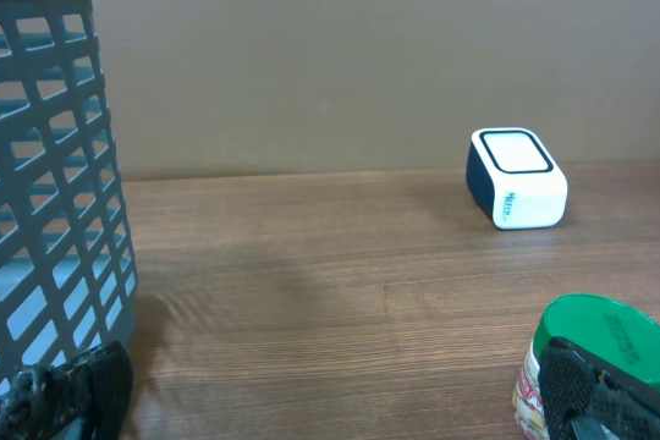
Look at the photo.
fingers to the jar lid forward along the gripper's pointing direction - 10 cm
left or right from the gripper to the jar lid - Right
